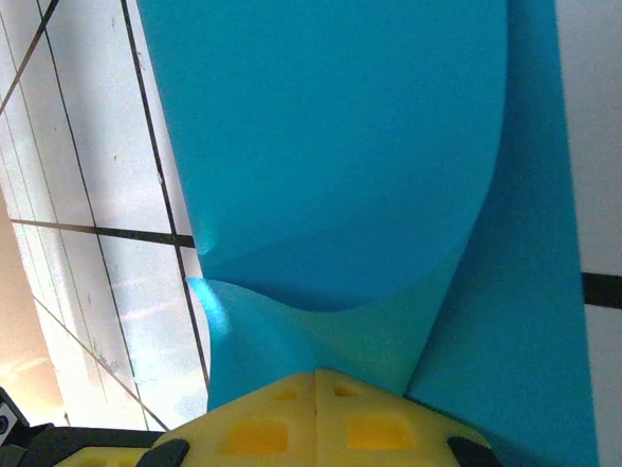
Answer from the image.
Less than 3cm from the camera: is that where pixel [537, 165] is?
no
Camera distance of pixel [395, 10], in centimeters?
It's about 5.9cm away.
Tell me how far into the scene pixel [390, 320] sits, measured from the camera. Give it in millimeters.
The camera is 72mm from pixel [390, 320].
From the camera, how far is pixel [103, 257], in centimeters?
Close to 21.7cm.
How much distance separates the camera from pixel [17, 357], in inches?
Pixel [17, 357] sits about 22.6in away.
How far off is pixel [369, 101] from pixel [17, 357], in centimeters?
Around 69.0cm.
